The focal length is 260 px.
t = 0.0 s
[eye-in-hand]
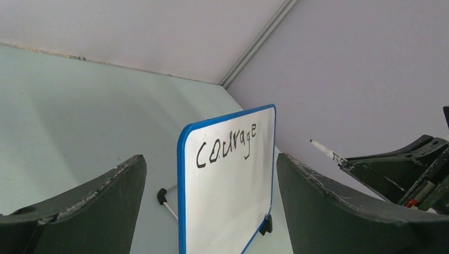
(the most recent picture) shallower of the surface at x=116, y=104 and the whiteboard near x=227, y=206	The whiteboard near x=227, y=206.
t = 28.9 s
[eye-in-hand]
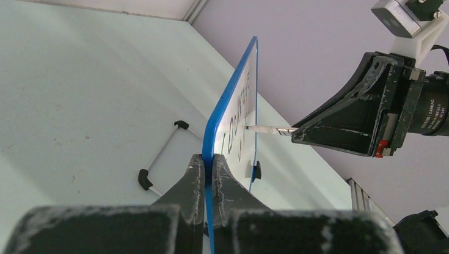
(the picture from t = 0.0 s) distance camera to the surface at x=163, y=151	473mm.
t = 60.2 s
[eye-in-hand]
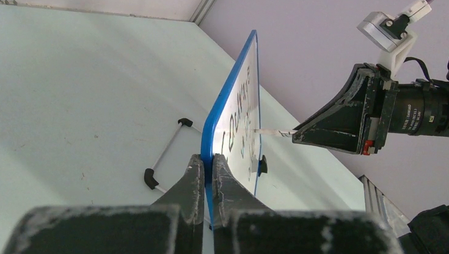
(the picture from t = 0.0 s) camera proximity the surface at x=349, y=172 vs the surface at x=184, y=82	The surface at x=349, y=172.
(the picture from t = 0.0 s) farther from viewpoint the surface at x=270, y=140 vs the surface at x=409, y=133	The surface at x=409, y=133.
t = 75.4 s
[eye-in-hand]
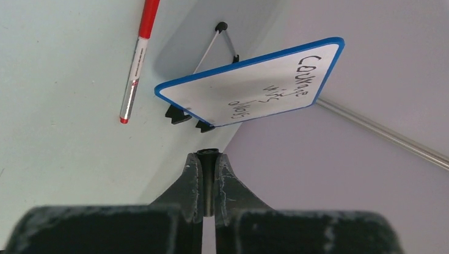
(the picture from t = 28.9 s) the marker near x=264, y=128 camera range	315mm.
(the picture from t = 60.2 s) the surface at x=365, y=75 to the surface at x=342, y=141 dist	85mm.
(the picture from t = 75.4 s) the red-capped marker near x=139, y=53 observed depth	259mm.
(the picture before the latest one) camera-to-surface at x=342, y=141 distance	335mm.
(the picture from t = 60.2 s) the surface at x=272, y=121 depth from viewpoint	673mm.
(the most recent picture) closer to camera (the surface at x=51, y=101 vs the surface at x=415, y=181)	The surface at x=51, y=101.
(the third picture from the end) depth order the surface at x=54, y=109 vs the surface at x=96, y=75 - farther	The surface at x=96, y=75.
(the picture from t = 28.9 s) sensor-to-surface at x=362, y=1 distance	677mm.
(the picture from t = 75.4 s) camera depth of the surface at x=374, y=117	909mm.
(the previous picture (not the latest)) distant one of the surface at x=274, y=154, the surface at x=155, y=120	The surface at x=274, y=154.
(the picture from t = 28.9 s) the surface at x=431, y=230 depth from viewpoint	472mm.
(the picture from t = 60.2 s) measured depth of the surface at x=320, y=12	716mm.
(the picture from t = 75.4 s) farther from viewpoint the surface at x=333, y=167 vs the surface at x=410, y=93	The surface at x=333, y=167.
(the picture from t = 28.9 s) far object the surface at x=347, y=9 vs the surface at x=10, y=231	The surface at x=347, y=9.
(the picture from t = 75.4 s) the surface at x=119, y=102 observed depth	284mm.
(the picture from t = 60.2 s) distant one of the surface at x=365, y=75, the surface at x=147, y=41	The surface at x=147, y=41.
